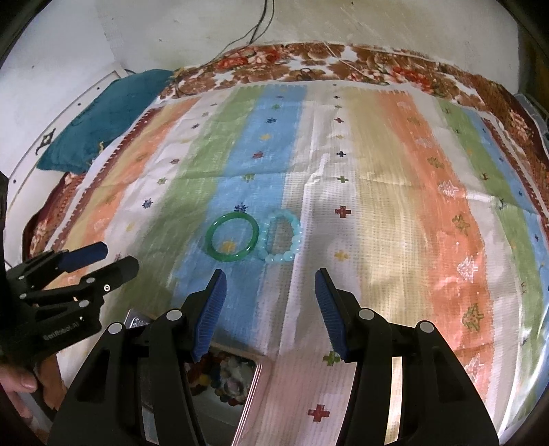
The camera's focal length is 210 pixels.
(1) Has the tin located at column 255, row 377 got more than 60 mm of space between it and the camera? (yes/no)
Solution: Yes
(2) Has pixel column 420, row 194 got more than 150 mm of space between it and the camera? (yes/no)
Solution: Yes
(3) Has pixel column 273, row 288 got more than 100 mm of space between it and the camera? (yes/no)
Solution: Yes
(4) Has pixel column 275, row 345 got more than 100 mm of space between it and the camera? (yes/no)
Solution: Yes
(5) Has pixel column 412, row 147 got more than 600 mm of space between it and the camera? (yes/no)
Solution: No
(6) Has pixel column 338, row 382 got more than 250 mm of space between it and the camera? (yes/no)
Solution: No
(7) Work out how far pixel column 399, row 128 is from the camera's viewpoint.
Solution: About 347 mm
